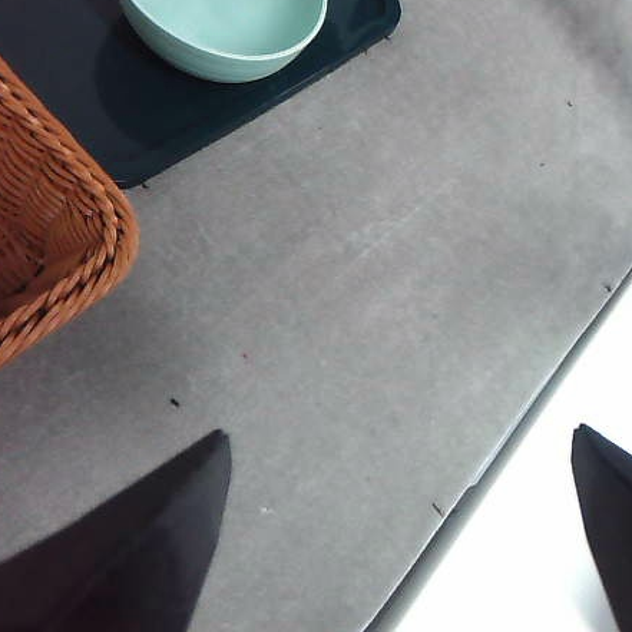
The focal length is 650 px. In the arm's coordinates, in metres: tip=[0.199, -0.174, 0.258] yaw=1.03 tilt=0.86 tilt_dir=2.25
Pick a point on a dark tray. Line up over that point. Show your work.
Dark tray: at (40, 0)
Spot straight below the gripper: (230, 537)
Gap right in the picture ≈ -0.141 m
Gap up in the picture ≈ 0.281 m
Picture right, in the arm's axes = (cos(yaw), sin(yaw)) = (cos(1.03), sin(1.03)) = (0.515, 0.857)
Picture up, in the arm's axes = (-sin(yaw), cos(yaw)) = (-0.857, 0.515)
Move = gap right × picture right + gap up × picture up = -0.141 × (0.515, 0.857) + 0.281 × (-0.857, 0.515) = (-0.313, 0.024) m
New position = tip + move = (0.199, -0.174) + (-0.313, 0.024) = (-0.114, -0.150) m
Distance to move = √((-0.313)² + 0.024²) = 0.314 m
Lined up before the move (within 0.02 m)? 0.314 ≥ 0.02, so no
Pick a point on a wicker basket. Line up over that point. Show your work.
Wicker basket: at (37, 230)
Spot straight below the gripper: (230, 537)
Gap right in the picture ≈ -0.109 m
Gap up in the picture ≈ 0.134 m
Picture right, in the arm's axes = (cos(yaw), sin(yaw)) = (cos(1.03), sin(1.03)) = (0.515, 0.857)
Picture up, in the arm's axes = (-sin(yaw), cos(yaw)) = (-0.857, 0.515)
Move = gap right × picture right + gap up × picture up = -0.109 × (0.515, 0.857) + 0.134 × (-0.857, 0.515) = (-0.171, -0.024) m
New position = tip + move = (0.199, -0.174) + (-0.171, -0.024) = (0.028, -0.198) m
Distance to move = √((-0.171)² + (-0.024)²) = 0.173 m
Lined up before the move (within 0.02 m)? 0.173 ≥ 0.02, so no
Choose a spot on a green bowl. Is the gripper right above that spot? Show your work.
Green bowl: at (228, 12)
Spot straight below the gripper: (230, 537)
Gap right in the picture ≈ -0.039 m
Gap up in the picture ≈ 0.317 m
Picture right, in the arm's axes = (cos(yaw), sin(yaw)) = (cos(1.03), sin(1.03)) = (0.515, 0.857)
Picture up, in the arm's axes = (-sin(yaw), cos(yaw)) = (-0.857, 0.515)
Move = gap right × picture right + gap up × picture up = -0.039 × (0.515, 0.857) + 0.317 × (-0.857, 0.515) = (-0.292, 0.130) m
New position = tip + move = (0.199, -0.174) + (-0.292, 0.130) = (-0.093, -0.044) m
Distance to move = √((-0.292)² + 0.130²) = 0.320 m
Lined up (within 0.02 m)? 0.320 ≥ 0.02, so no
